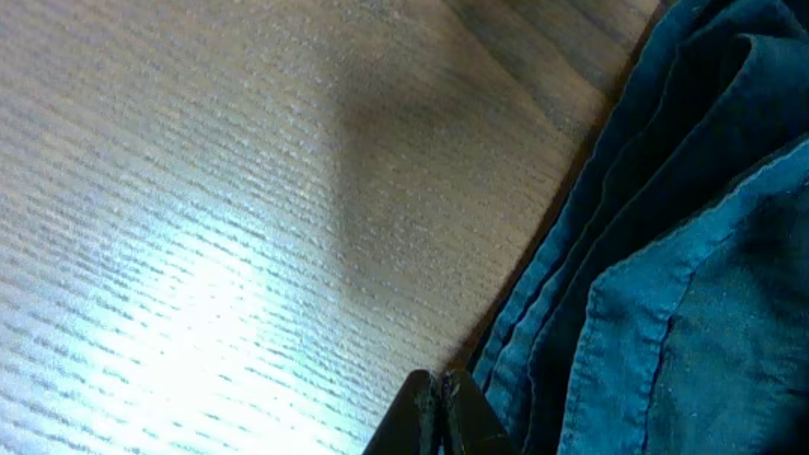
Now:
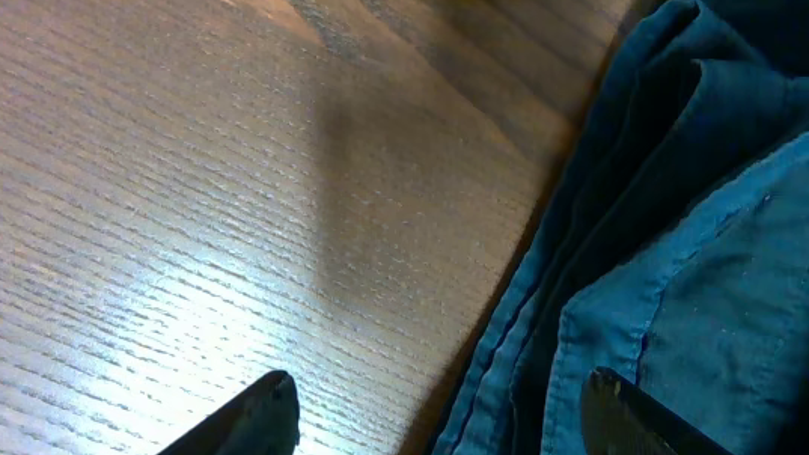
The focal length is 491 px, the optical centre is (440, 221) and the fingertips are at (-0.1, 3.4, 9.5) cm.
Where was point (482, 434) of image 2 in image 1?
[498, 408]
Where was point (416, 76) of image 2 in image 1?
[450, 37]
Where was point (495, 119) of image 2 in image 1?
[528, 87]
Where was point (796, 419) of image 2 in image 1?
out of view
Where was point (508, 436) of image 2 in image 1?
[525, 411]
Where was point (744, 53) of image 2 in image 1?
[794, 30]
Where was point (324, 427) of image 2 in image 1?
[337, 393]
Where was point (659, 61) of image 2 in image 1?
[702, 34]
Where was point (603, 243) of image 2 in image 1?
[637, 218]
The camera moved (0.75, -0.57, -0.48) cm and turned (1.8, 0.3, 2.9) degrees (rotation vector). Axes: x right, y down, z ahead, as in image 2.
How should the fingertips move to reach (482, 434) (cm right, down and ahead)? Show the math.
Same point in image 1: (498, 408)
Lens distortion: small
Corrected for the turn = (498, 408) rotated by (-1.8, -0.3, -2.9) degrees = (506, 423)
Disparity in x = 506 − 482 = 24 px
Pixels from centre = 506 − 440 = 66 px
Depth = (focal length × move right − pixels from centre × move ahead) ÷ disparity = (491 × 0.75 − 66 × (-0.48)) ÷ 24 = (368.25 − (-31.68)) ÷ 24 = 399.93 ÷ 24 = 16.7 cm
Right of the camera = (x − centre x) × depth ÷ focal length = (482 − 440) × 16.7 ÷ 491 = 1.4 cm
Down from the camera = (y − centre y) × depth ÷ focal length = (434 − 221) × 16.7 ÷ 491 = 7.2 cm
From the fingertips = (right, down, depth) − fingertips = (1.4, 7.2, 16.7) − (-0.1, 3.4, 9.5) = (1.5, 3.8, 7.2) cm
Between the fingers? no
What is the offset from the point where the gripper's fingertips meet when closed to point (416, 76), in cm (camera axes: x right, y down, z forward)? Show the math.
Same point in image 1: (450, 37)
Lens distortion: small
Corrected for the turn = (450, 37) rotated by (-1.8, -0.3, -2.9) degrees = (439, 54)
Disparity in x = 439 − 416 = 23 px
Pixels from centre = 439 − 440 = -1 px
Depth = (focal length × move right − pixels from centre × move ahead) ÷ disparity = (491 × 0.75 − (-1) × (-0.48)) ÷ 23 = (368.25 − 0.48) ÷ 23 = 367.77 ÷ 23 = 16.0 cm
Right of the camera = (x − centre x) × depth ÷ focal length = (416 − 440) × 16.0 ÷ 491 = -0.8 cm
Down from the camera = (y − centre y) × depth ÷ focal length = (76 − 221) × 16.0 ÷ 491 = -4.7 cm
From the fingertips = (right, down, depth) − fingertips = (-0.8, -4.7, 16.0) − (-0.1, 3.4, 9.5) = (-0.7, -8.1, 6.5) cm
Between the fingers? no
